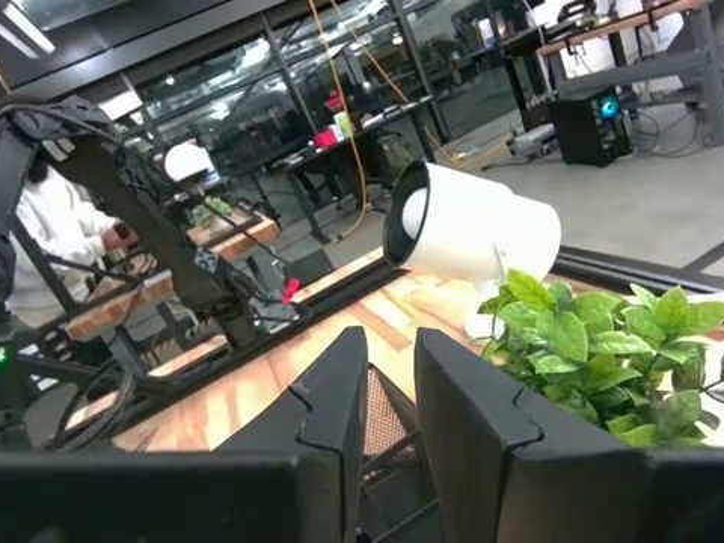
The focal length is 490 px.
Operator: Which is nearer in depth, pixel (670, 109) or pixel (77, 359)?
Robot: Between pixel (670, 109) and pixel (77, 359), the one closer to the camera is pixel (77, 359).
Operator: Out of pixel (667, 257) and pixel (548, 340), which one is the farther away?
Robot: Given pixel (667, 257) and pixel (548, 340), the farther one from the lens is pixel (667, 257).
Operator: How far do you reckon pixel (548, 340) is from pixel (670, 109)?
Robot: Going straight from pixel (548, 340) to pixel (670, 109) covers 13.0ft.
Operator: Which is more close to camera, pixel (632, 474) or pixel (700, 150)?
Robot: In the comparison between pixel (632, 474) and pixel (700, 150), the closer to the camera is pixel (632, 474).
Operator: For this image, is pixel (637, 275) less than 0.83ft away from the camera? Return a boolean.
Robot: false
